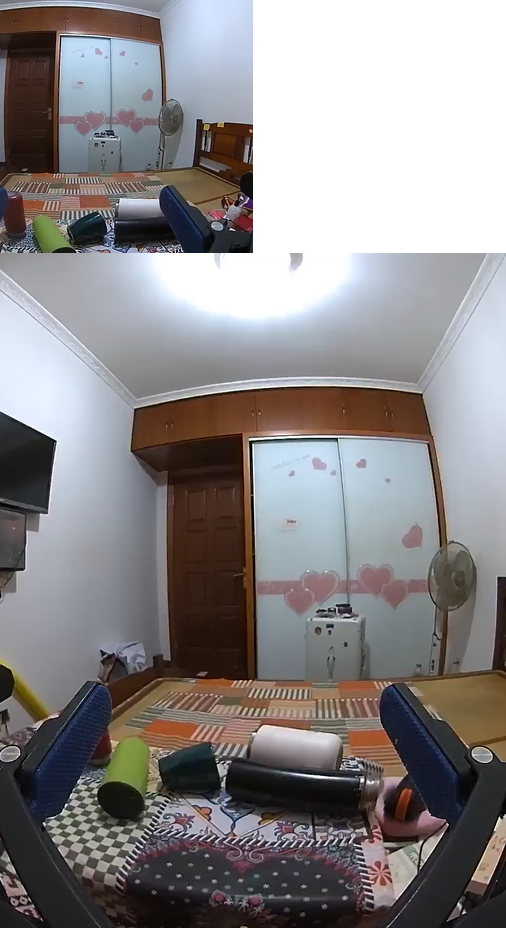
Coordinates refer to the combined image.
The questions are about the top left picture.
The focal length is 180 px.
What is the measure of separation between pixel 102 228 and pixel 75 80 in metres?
2.11

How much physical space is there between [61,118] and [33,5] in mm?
1705

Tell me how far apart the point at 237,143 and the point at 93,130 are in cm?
170.6

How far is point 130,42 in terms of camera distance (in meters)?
2.42

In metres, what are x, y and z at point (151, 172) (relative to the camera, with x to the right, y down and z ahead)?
(0.249, 0.423, 1.681)

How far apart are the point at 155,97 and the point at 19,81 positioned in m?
2.13

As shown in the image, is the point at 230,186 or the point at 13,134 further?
the point at 13,134

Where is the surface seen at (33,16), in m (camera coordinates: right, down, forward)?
(-1.181, -1.554, 1.940)

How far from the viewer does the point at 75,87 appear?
223.8 centimetres

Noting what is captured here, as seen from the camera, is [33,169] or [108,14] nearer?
[108,14]

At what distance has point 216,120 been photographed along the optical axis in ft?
5.41

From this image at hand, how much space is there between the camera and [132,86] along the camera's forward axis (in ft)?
8.05

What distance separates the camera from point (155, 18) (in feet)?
8.21

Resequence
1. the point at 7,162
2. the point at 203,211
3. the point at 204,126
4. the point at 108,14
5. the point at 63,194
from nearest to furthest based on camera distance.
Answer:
the point at 203,211
the point at 63,194
the point at 204,126
the point at 108,14
the point at 7,162

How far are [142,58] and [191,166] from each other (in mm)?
1581

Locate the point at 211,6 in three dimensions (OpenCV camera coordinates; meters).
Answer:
(0.971, -1.227, 1.455)

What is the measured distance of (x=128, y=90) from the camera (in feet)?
8.02

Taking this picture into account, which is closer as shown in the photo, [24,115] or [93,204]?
[93,204]

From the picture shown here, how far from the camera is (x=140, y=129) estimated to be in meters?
2.52

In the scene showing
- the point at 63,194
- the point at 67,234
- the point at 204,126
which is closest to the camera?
the point at 67,234

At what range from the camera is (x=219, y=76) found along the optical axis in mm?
1559

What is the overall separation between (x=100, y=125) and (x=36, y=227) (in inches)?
79.87

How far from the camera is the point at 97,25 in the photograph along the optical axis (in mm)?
2240
